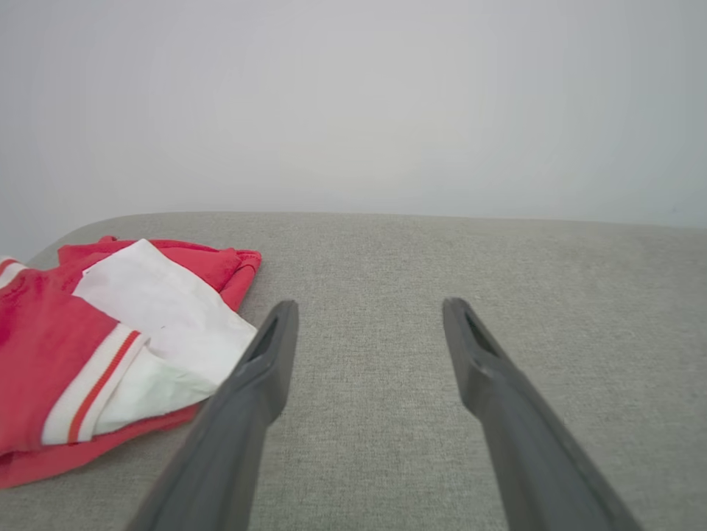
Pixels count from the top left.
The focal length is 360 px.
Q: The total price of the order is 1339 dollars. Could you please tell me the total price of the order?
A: The total price of the order is 1339 dollars.
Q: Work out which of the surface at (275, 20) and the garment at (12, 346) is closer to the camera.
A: the garment at (12, 346)
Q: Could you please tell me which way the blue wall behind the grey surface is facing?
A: The wall behind the grey surface is actually a plain whitish colour, not blue, and it faces the camera.
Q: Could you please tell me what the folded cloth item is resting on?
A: It is resting on a grey, fabric-like surface.
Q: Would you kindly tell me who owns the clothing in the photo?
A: Sorry, the photo can't show that.
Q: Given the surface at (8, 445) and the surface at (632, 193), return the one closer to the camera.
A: the surface at (8, 445)
